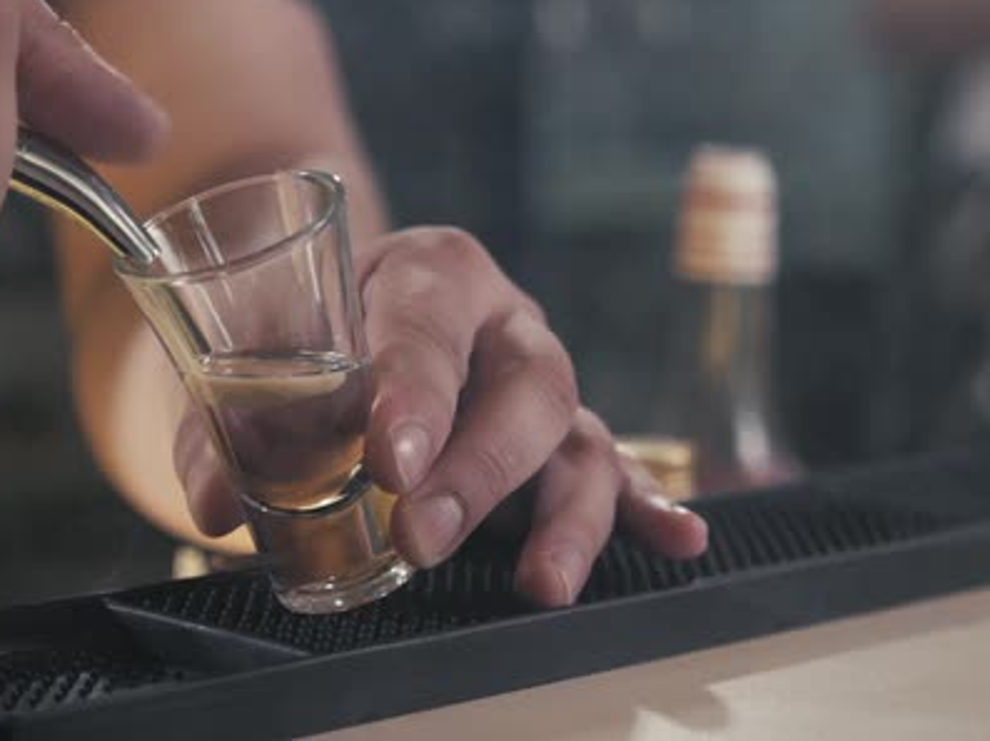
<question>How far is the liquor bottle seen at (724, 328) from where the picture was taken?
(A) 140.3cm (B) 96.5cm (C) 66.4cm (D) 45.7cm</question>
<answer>(B)</answer>
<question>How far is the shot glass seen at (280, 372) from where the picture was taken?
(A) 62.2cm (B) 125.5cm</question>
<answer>(A)</answer>
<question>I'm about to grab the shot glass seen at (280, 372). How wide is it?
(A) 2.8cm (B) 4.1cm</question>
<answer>(B)</answer>
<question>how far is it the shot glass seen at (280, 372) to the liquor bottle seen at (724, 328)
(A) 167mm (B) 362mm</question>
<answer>(B)</answer>
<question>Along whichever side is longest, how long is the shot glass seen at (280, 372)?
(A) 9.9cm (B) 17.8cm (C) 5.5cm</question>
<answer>(A)</answer>
